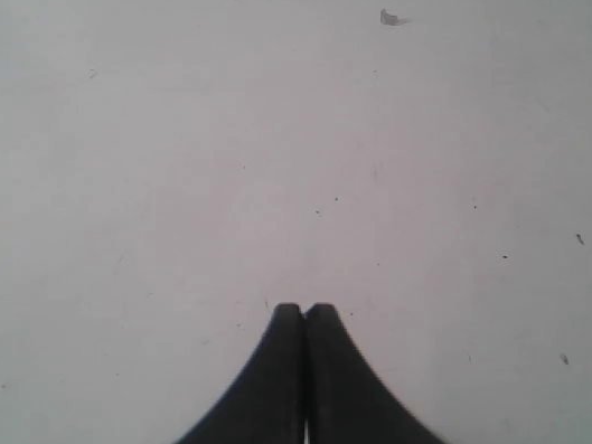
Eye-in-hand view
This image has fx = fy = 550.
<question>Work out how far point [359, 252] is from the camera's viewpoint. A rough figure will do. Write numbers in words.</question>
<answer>Thirty centimetres.</answer>
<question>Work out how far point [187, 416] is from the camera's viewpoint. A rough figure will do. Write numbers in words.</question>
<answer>Twenty-five centimetres.</answer>
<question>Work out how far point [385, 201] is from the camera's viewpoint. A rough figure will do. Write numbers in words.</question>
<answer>Thirty-three centimetres.</answer>
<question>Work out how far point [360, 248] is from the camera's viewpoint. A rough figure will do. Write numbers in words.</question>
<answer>Thirty centimetres.</answer>
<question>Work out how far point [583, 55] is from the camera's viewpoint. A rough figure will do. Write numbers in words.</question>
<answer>Forty-one centimetres.</answer>
